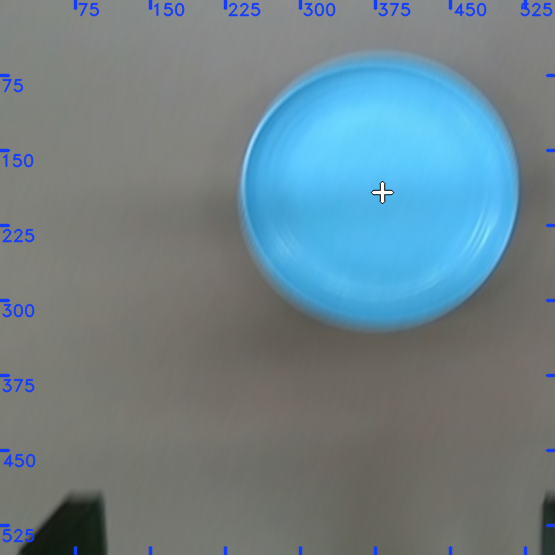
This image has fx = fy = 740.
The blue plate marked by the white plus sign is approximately 0.197 meters in width.
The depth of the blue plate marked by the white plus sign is 0.547 meters.
